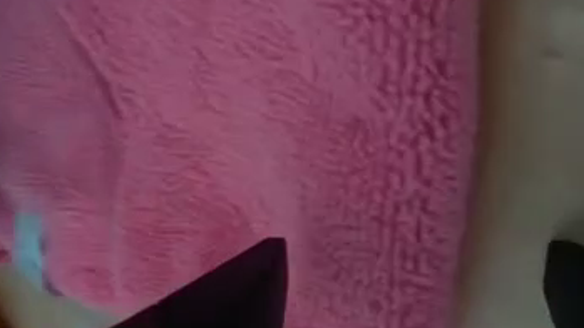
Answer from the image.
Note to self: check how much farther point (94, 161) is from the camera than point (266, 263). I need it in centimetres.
7.7
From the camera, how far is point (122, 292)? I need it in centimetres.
18.0
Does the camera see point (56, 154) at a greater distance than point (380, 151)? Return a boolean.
true
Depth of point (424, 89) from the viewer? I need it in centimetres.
9.9
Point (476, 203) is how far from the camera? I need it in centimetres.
10.8
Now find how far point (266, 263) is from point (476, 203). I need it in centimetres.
4.6
